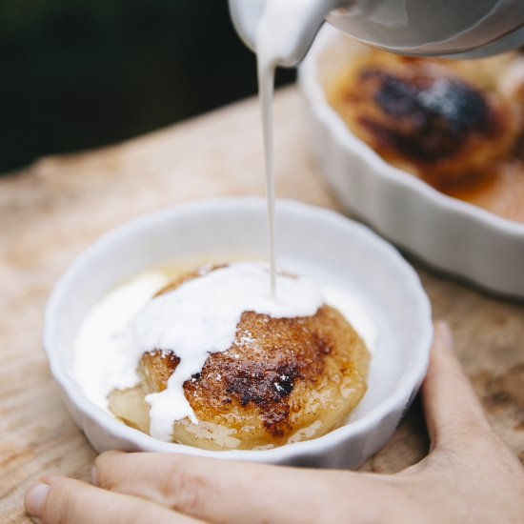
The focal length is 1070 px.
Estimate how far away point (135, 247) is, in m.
0.36
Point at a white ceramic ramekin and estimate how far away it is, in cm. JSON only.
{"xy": [301, 255], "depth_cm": 36.7}
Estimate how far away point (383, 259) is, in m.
0.34
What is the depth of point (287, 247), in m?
0.37
